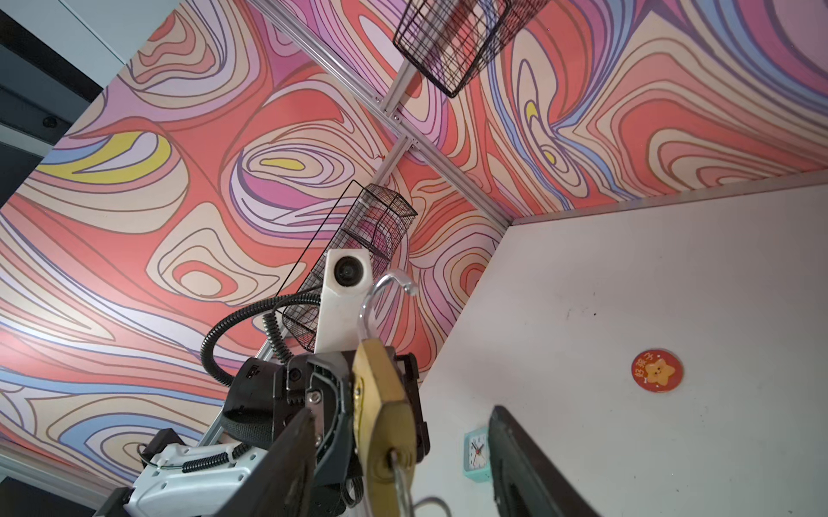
Question: If a bug swapped left and right in a detector, which object would it wrongly call the right one, the red round badge or the key at pixel (399, 474)?
Answer: the key

Question: Would a hand coming straight in from the left edge of the frame pass the key at pixel (399, 474)'s horizontal position before reaching the red round badge's?
Answer: yes

Question: Moving the red round badge and the key at pixel (399, 474) only sideways so that one eclipses the other as seen from the camera, which does the eclipsing, the red round badge or the key at pixel (399, 474)?
Answer: the key

